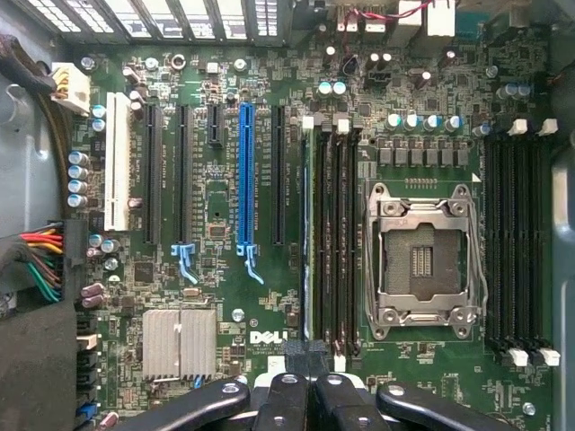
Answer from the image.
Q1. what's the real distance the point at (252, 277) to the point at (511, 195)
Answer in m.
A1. 0.185 m

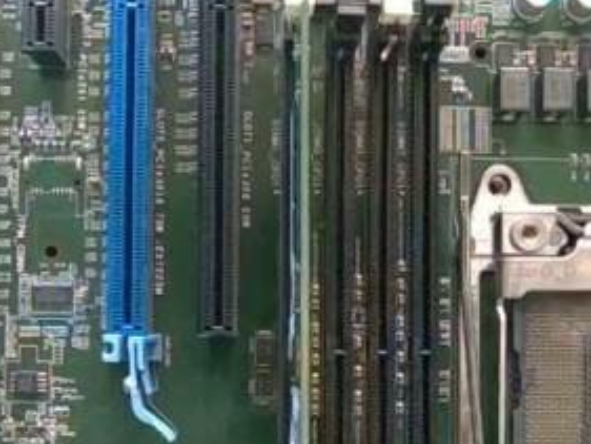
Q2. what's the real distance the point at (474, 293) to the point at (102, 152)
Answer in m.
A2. 0.096 m

